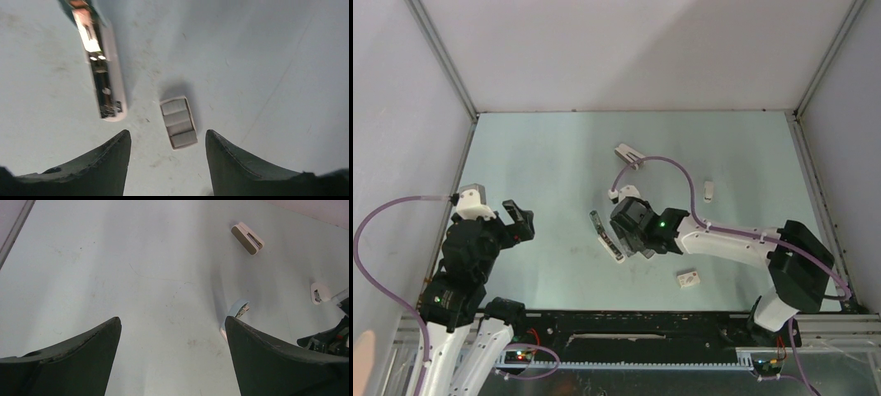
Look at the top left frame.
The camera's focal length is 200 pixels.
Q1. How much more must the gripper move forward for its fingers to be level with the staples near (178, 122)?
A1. 0.052 metres

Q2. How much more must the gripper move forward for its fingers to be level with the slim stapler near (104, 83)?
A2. 0.058 metres

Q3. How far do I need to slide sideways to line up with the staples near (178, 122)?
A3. Right by 0.012 metres

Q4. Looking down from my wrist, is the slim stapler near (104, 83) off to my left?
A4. Yes

